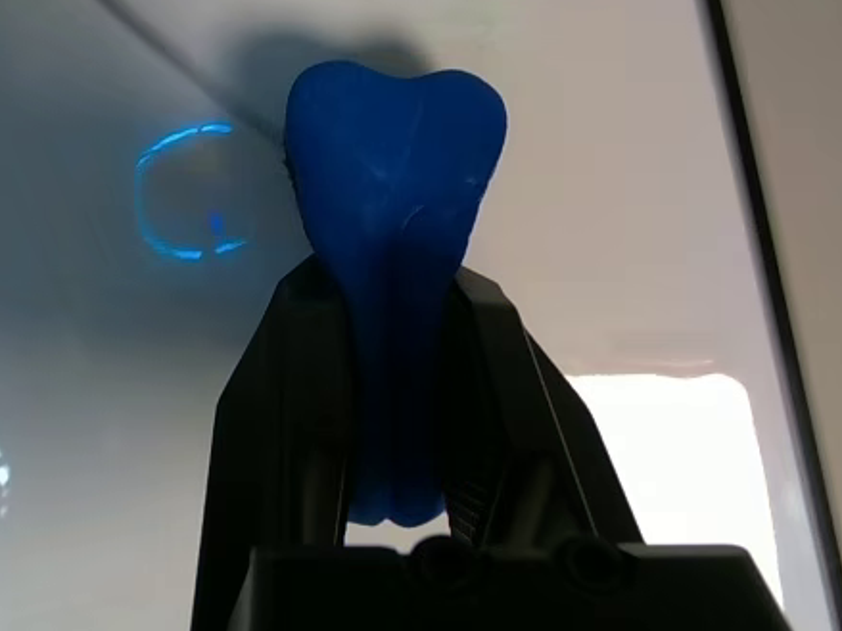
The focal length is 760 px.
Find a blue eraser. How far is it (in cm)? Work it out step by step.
Position in the image: (397, 190)
Opposite edges: (364, 523), (400, 78)
Apparent size = sqrt((400 - 364)**2 + (523 - 78)**2) = 446 px
Physical size ~ 7.2 cm
Depth = focal length * physical size / apparent size = 760 * 7.2 / 446 = 12.3 cm
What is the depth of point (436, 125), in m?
0.122
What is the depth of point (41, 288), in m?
0.149
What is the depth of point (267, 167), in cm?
15.5
